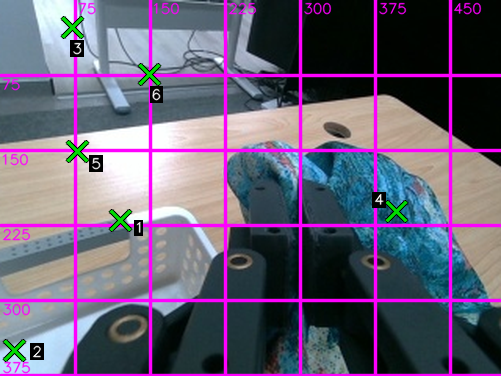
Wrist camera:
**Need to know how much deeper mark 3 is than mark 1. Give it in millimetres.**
1960

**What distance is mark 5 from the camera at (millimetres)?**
403

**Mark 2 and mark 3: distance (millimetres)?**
2484

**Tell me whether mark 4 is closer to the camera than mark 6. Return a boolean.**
True

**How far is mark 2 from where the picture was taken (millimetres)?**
235

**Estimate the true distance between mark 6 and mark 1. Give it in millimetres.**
1873

